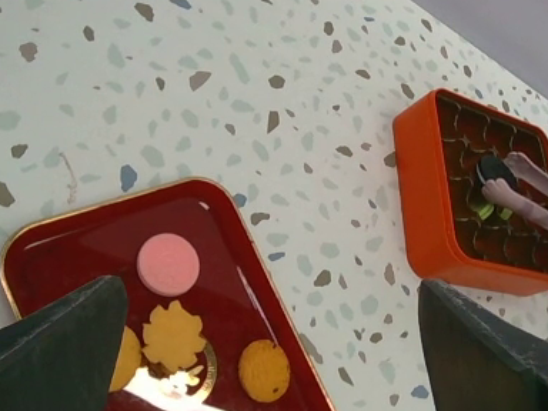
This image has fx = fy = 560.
[request] For the yellow flower-shaped cookie at 173,341 to be deleted by the crop, which half of the frame should be trimmed off, left or right?
[reply] left
[request] If you push the pink embossed cookie at 167,259 toward the centre of the photo, on which side of it are you, left or right?
[reply] left
